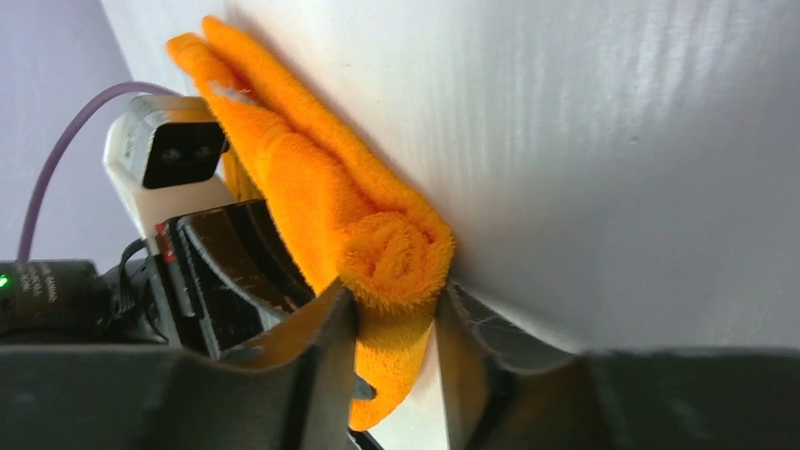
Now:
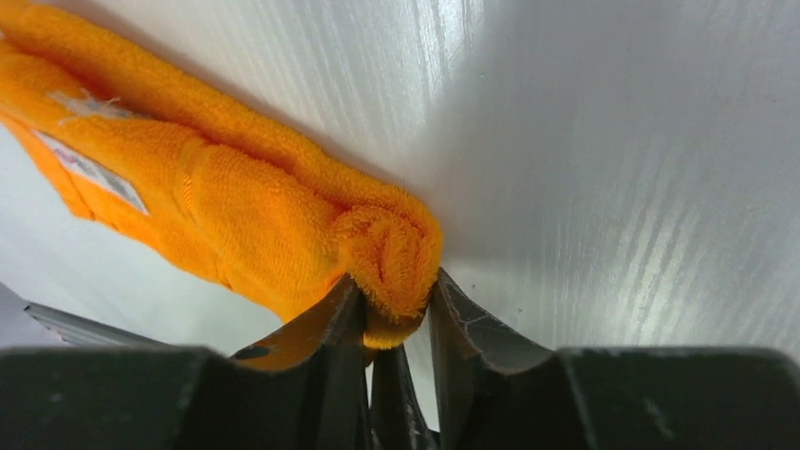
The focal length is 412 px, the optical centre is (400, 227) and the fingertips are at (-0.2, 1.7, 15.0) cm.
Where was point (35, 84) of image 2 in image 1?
[203, 73]
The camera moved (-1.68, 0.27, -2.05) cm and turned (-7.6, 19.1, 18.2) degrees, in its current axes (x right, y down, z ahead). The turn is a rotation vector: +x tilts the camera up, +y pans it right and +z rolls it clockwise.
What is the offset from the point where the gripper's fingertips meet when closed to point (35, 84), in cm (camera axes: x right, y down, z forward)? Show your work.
In image 1: (203, 73)
Lens distortion: small
With the camera's turn undone = (203, 73) rotated by (7.6, -19.1, -18.2) degrees = (-97, 73)
Parallax in x = -97 - 35 = -132 px
Pixels from centre = -97 - 400 = -497 px
Depth = (focal length × move right - pixels from centre × move ahead) / parallax = (412 × (-1.68) - (-497) × (-2.05)) / (-132) = (-692.16 - 1018.85) / (-132) = -1711.01 / (-132) = 13.0 cm
Right of the camera = (x - centre x) × depth / focal length = (35 - 400) × 13.0 / 412 = -11.5 cm
Down from the camera = (y - centre y) × depth / focal length = (84 - 227) × 13.0 / 412 = -4.5 cm
From the fingertips = (right, down, depth) - fingertips = (-11.5, -4.5, 13.0) - (-0.2, 1.7, 15.0) = (-11.3, -6.2, -2.0) cm
Would closing now pinch that exact spot? no
